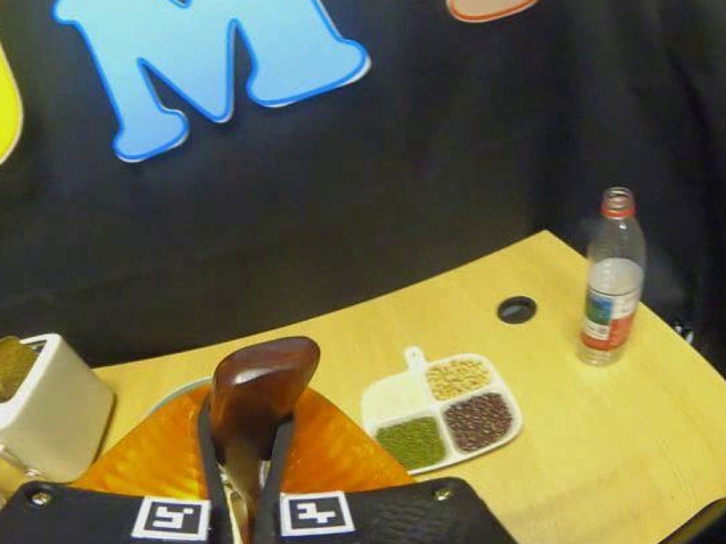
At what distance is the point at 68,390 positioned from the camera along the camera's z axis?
449 millimetres

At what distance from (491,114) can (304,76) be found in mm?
245

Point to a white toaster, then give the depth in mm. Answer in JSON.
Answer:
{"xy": [44, 418], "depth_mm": 383}

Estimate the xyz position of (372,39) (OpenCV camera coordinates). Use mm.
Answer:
(27, -294, 419)

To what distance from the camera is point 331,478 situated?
93 mm

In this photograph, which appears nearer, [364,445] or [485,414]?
[364,445]

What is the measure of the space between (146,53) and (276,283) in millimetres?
382

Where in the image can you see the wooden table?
[635,471]

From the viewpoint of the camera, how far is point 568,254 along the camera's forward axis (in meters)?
0.581

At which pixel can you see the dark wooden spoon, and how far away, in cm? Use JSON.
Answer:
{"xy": [259, 378], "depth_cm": 10.1}

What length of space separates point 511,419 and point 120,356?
0.594 metres

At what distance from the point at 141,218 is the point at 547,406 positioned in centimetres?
55.8

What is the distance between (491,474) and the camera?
0.368 meters

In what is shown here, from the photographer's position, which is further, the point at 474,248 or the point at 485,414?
the point at 474,248

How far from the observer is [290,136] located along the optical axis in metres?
0.469

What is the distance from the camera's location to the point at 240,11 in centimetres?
37.5

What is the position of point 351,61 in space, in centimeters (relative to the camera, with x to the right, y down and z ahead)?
(-0.1, -26.6, 42.9)

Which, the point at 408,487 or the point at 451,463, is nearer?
the point at 408,487

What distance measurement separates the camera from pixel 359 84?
0.447 metres

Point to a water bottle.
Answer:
[611, 279]

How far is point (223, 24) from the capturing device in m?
0.381
